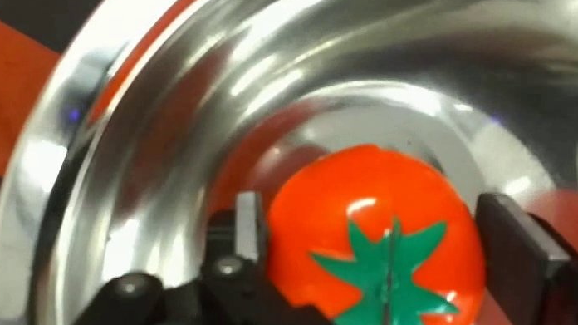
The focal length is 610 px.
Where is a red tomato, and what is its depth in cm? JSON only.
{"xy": [389, 228], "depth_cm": 14.4}
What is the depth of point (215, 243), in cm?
14.2
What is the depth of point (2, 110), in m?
0.180
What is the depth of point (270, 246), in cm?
15.5
